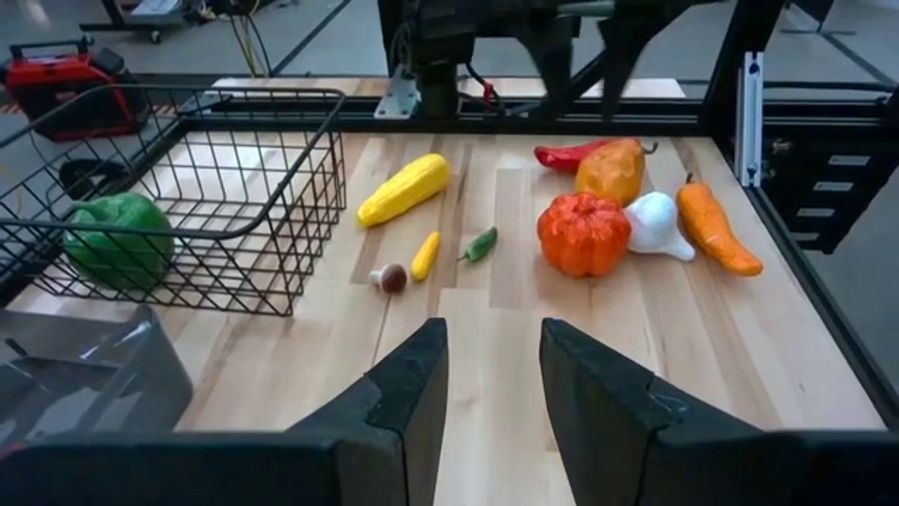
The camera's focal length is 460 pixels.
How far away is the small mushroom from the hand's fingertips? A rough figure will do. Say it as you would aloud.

thirty centimetres

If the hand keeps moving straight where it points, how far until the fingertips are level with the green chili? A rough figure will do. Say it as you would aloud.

thirty-two centimetres

